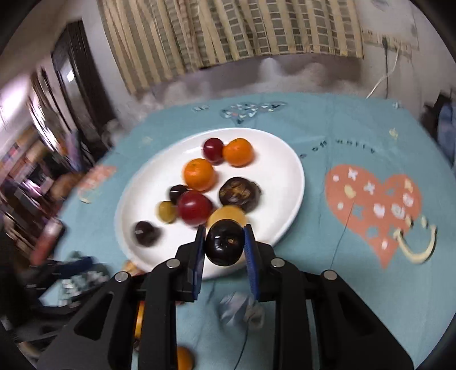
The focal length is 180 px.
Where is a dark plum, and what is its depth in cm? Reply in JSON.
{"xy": [224, 242], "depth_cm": 10.0}
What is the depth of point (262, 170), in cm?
23.9
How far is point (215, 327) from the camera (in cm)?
11.9
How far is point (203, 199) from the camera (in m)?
0.18
